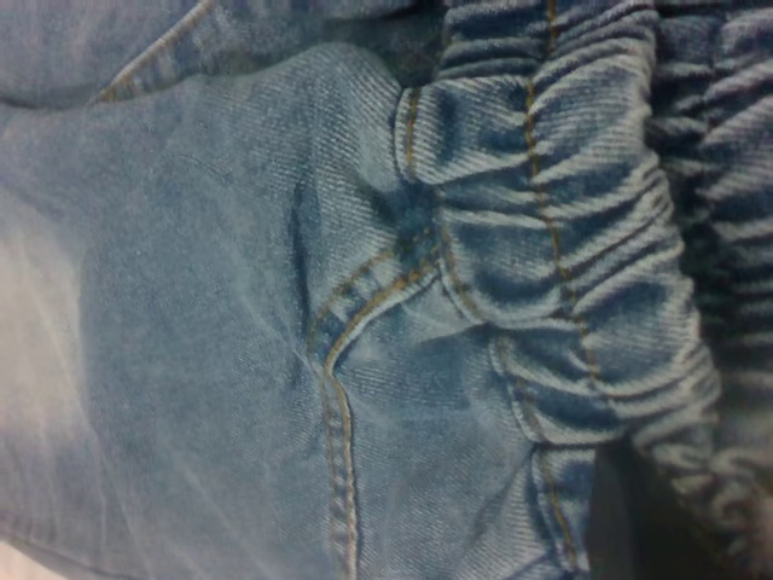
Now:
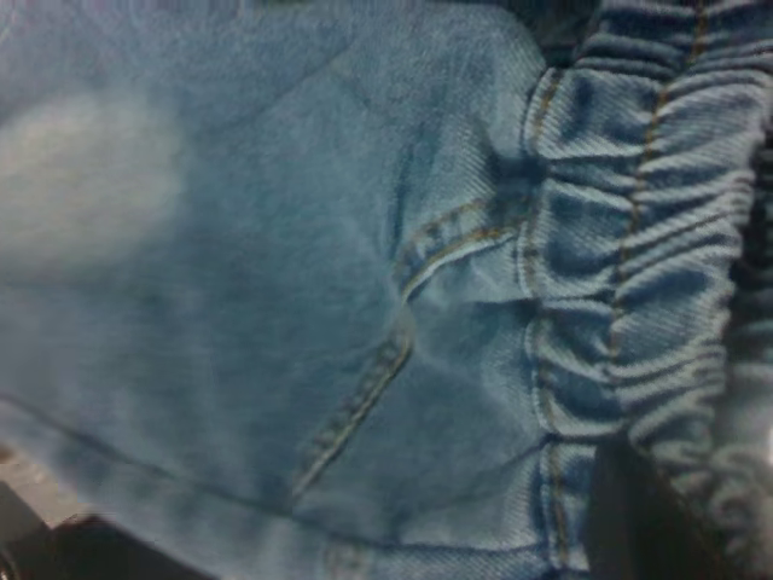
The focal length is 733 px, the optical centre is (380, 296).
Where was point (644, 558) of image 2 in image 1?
on the gripper
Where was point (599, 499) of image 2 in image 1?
on the gripper
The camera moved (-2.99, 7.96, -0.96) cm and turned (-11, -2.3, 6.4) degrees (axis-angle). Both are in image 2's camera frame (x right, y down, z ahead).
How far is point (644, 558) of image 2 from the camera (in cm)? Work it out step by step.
In image 1: it moves with the camera, so can't triangulate
Depth by eye ≈ 8.9 cm
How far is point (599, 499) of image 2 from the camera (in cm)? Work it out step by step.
In image 1: it moves with the camera, so can't triangulate
Depth by eye ≈ 11.8 cm
